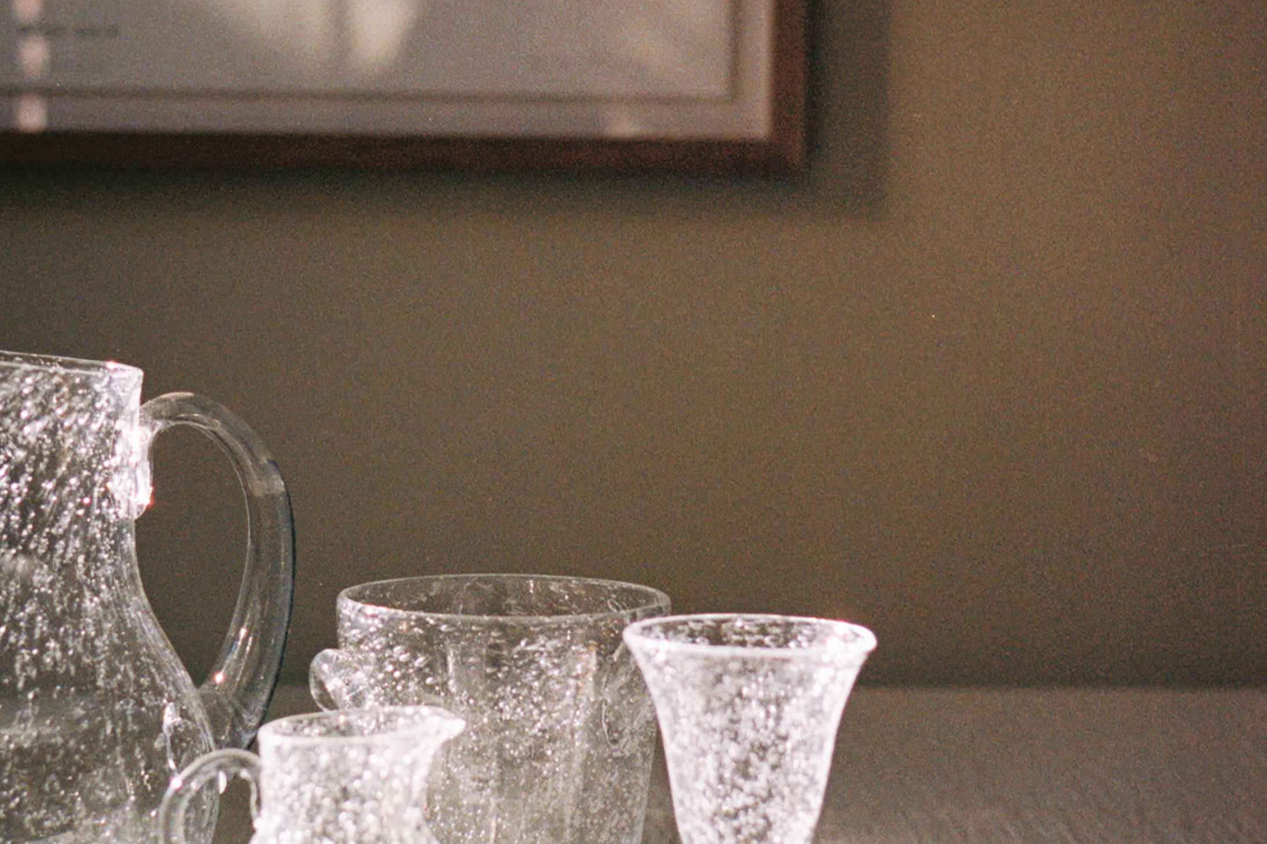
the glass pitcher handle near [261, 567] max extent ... 0.12m.
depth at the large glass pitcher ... 1.08m.
